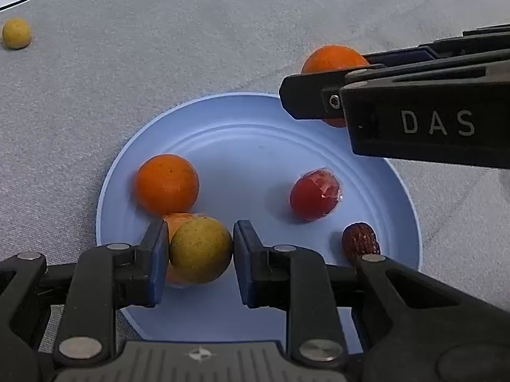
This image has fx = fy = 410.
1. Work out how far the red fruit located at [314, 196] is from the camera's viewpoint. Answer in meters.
0.241 meters
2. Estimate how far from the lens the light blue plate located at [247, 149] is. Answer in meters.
0.280 meters
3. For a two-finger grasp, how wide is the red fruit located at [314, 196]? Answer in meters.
0.033 meters
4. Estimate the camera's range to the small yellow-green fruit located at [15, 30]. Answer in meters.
0.316 meters
